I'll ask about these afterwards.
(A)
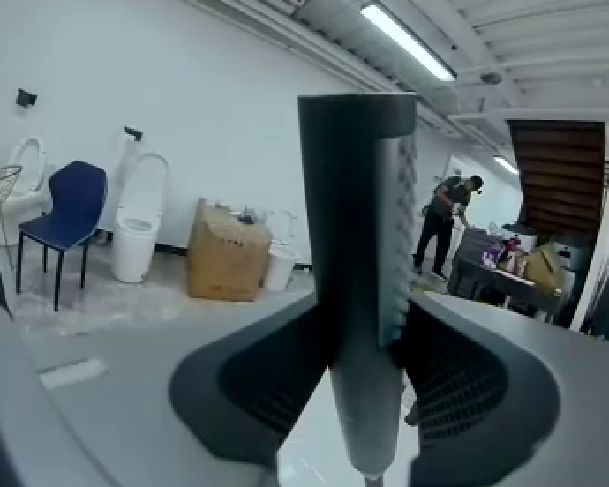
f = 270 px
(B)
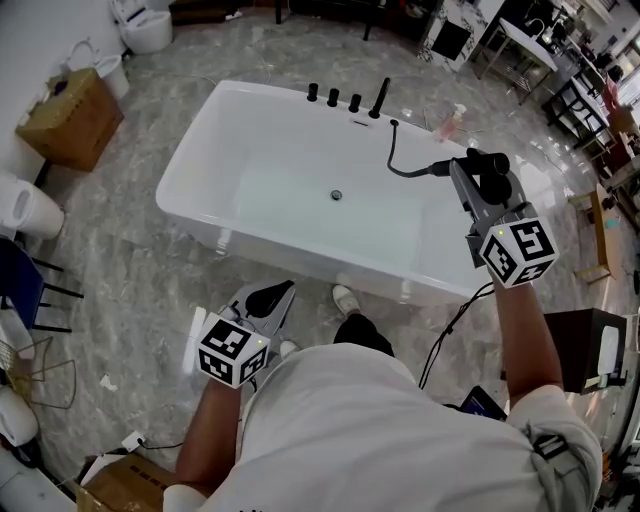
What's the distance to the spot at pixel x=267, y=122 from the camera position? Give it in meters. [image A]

2.78

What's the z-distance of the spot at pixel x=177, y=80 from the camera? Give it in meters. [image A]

2.27

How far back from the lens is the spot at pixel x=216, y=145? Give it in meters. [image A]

2.68

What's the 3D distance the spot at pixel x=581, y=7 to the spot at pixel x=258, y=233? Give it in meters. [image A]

3.10

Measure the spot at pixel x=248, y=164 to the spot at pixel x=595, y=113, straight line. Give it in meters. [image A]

3.79

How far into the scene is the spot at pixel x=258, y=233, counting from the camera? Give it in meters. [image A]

2.41

